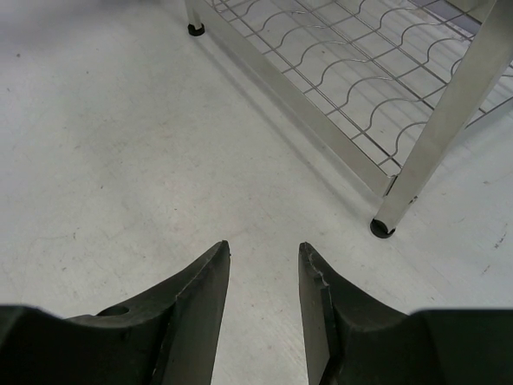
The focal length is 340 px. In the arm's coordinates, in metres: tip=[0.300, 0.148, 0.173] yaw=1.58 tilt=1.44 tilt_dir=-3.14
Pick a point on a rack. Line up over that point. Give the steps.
Rack: pixel (374, 64)
Spot straight below the gripper: (265, 331)
Offset right in the picture ~ 0.136 m
Offset up in the picture ~ 0.337 m
Picture right, in the arm's axes = (cos(yaw), sin(yaw)) = (cos(1.58), sin(1.58)) = (-0.009, 1.000)
Picture up, in the arm's axes = (-sin(yaw), cos(yaw)) = (-1.000, -0.009)
Move = offset right * picture right + offset up * picture up = 0.136 * (-0.009, 1.000) + 0.337 * (-1.000, -0.009) = (-0.338, 0.133) m
Goal = tip + move = (0.300, 0.148) + (-0.338, 0.133) = (-0.038, 0.281) m
Distance to move = sqrt((-0.338)**2 + 0.133**2) = 0.363 m
Lined up before the move (within 0.02 m)? 0.363 >= 0.02, so no
